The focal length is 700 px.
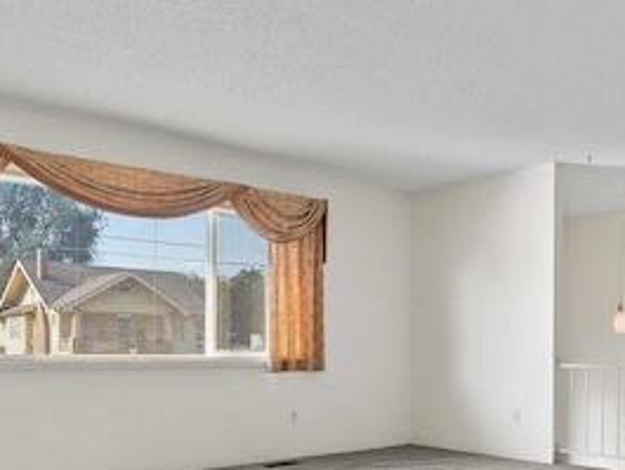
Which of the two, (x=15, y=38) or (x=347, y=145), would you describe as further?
(x=347, y=145)

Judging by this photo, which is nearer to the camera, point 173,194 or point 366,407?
point 173,194

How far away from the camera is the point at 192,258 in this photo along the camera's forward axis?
19.5 ft

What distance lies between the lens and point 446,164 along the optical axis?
6132 millimetres

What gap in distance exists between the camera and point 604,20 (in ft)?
11.1

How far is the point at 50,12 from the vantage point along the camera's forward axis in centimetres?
363

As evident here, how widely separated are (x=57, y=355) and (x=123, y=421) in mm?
685

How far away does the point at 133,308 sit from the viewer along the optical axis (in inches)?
218

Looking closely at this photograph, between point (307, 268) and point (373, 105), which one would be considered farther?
point (307, 268)

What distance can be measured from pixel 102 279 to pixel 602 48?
3.77m

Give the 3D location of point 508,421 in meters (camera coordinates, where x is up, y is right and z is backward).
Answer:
(-1.69, 1.78, -6.00)

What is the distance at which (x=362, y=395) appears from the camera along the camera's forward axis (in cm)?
663

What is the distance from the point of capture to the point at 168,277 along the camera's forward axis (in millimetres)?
5790

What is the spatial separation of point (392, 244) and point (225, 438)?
2.62 m

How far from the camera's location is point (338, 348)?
6.52 meters

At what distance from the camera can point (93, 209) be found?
5.43 m

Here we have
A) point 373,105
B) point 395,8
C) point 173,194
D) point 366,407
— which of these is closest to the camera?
point 395,8

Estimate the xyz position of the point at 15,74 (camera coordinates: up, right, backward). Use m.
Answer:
(0.90, -1.71, -4.47)

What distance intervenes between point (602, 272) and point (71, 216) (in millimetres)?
5836

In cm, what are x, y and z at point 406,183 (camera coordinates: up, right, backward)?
(48, 95, -688)

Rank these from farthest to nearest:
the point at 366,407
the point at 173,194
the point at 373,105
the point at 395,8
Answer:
the point at 366,407 → the point at 173,194 → the point at 373,105 → the point at 395,8

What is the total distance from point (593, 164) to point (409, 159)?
5.32 ft

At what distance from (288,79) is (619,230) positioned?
17.1 ft
